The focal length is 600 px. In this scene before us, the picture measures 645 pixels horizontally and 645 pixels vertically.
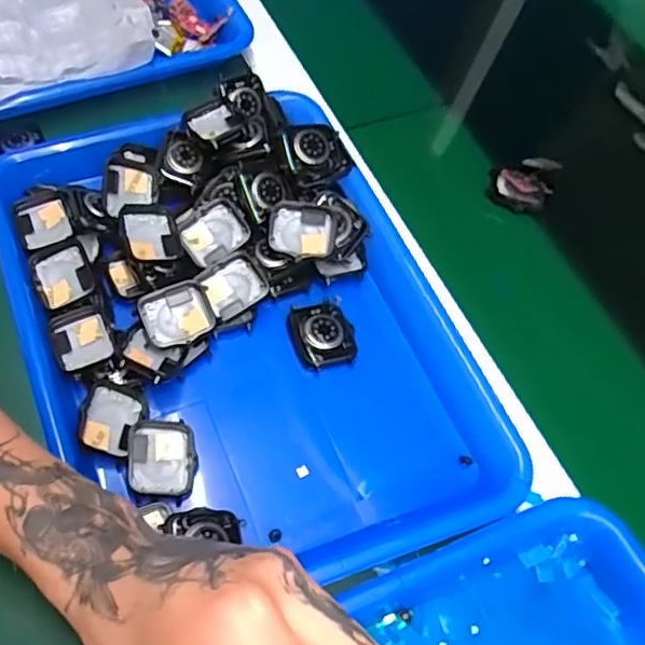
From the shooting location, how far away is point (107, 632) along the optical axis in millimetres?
197

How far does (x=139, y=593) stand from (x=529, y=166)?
0.43 m

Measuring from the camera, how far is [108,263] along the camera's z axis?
383mm

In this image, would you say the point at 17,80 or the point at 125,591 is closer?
the point at 125,591

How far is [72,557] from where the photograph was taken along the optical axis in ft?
0.71

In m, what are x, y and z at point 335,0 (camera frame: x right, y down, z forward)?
(0.004, -0.335, 0.690)

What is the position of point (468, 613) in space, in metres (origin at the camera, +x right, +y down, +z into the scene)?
(0.074, 0.155, 0.327)

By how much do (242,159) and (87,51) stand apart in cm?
14.0

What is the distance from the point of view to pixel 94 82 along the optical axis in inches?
17.55

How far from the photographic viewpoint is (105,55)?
430 millimetres

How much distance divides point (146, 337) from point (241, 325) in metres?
0.06

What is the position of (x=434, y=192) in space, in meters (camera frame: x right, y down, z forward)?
(0.143, -0.176, 0.920)

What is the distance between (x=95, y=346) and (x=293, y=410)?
128 mm

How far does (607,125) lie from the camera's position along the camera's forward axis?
1275mm

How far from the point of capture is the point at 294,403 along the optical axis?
376mm

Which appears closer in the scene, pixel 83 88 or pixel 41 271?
pixel 41 271

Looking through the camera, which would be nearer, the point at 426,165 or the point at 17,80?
the point at 17,80

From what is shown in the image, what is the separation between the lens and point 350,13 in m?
0.71

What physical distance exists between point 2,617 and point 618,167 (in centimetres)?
133.2

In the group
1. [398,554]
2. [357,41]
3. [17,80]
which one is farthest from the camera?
[357,41]

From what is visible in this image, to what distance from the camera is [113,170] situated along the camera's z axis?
0.39 metres

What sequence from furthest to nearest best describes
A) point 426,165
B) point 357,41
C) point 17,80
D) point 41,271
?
point 426,165
point 357,41
point 17,80
point 41,271

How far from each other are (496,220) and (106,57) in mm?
651
